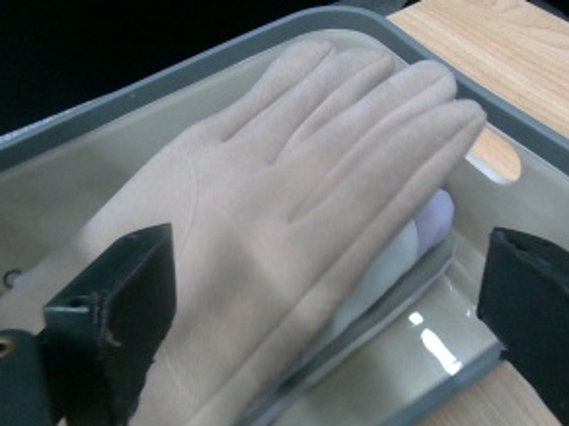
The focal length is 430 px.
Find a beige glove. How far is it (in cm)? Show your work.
Location: (287, 185)
Edge pixels: (152, 162), (318, 327)
Span in the image = √((318 − 152)² + (327 − 162)²) = 234 px
Actual span ≈ 8.1 cm
Depth = focal length × actual span / span in the image = 430 × 8.1 / 234 = 14.9 cm
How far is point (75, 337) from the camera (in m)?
0.060
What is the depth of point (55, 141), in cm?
20.7
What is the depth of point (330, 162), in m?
0.139
